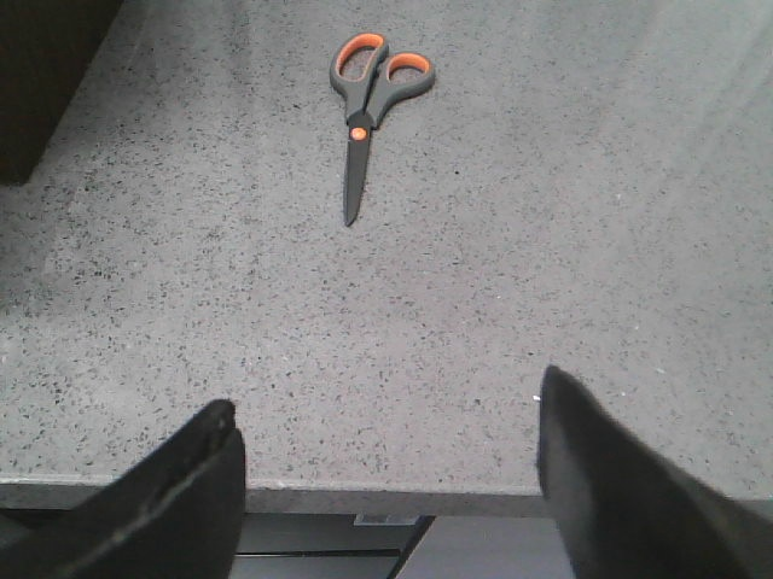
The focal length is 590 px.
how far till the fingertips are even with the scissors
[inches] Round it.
about 14 in
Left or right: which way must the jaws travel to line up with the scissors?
left
